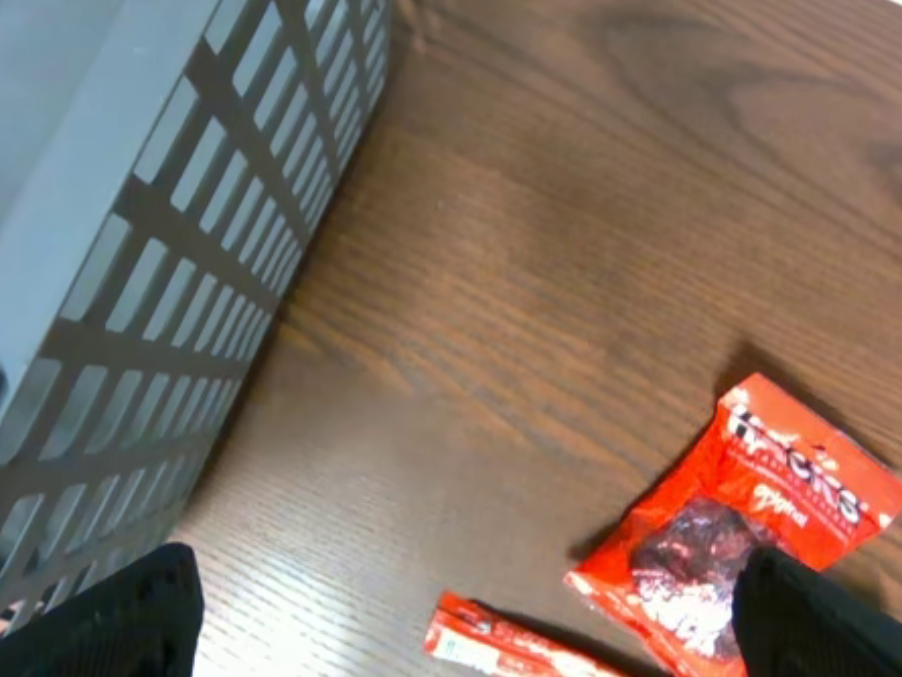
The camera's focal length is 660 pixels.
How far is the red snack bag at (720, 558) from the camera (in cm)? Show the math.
Real size ≈ 15.4 cm
Endpoints: (647, 644), (833, 427)
Size in the image = √((833 - 647)² + (644 - 427)²) = 286 px
Depth = focal length · real size / size in the image = 660 · 15.4 / 286 = 35.5 cm
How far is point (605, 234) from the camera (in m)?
0.393
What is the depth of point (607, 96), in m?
0.403
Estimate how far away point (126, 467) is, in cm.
22.2
